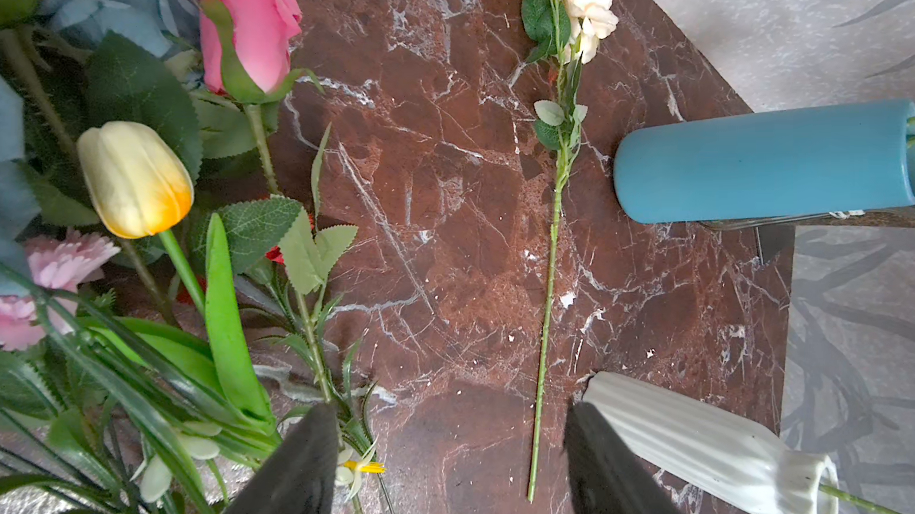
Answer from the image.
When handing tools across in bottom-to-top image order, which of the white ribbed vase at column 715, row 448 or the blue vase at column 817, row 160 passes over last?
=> the blue vase
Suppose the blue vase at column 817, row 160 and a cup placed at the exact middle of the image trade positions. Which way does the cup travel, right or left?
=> right
